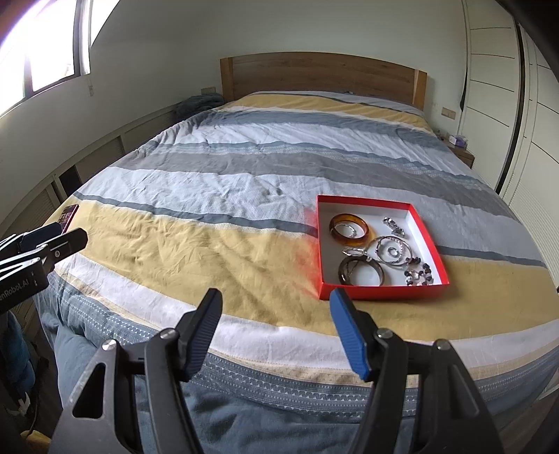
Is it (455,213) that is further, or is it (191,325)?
(455,213)

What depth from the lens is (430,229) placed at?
0.366 metres

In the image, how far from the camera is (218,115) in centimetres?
123.8

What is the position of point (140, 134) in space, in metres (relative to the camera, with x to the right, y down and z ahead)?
(-1.125, -0.834, 1.371)

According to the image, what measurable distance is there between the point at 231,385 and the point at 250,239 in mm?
235

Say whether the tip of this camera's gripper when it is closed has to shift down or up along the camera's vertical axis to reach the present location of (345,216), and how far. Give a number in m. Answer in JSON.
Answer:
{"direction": "up", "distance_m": 0.073}

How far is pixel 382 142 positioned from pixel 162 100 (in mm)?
1816

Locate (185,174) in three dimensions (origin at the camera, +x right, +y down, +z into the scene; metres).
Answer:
(-0.269, -0.178, 0.572)

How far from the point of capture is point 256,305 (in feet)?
0.891

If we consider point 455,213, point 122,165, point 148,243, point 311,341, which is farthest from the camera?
point 122,165

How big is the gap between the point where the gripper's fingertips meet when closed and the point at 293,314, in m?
0.152

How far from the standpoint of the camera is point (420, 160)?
654mm

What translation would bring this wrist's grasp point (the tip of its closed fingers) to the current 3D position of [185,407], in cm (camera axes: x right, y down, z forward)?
(-2.8, 1.4, -8.6)

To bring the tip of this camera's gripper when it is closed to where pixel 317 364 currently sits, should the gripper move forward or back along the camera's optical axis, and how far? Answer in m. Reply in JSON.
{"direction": "forward", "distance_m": 0.079}

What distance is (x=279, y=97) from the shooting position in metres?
1.321

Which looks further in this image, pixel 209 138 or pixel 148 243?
pixel 209 138

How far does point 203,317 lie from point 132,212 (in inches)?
18.81

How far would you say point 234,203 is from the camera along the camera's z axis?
1.481ft

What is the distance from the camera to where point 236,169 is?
57.1 cm

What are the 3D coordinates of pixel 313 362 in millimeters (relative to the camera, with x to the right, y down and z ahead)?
(42, 144, 210)

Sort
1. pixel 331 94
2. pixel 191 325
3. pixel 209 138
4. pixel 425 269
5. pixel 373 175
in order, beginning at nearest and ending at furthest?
pixel 191 325
pixel 425 269
pixel 373 175
pixel 209 138
pixel 331 94

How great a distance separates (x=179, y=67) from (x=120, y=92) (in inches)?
29.80

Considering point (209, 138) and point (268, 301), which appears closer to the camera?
point (268, 301)

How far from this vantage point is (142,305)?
26.7 centimetres

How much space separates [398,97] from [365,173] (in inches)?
59.66

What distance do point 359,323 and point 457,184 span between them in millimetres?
757

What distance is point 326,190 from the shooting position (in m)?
0.469
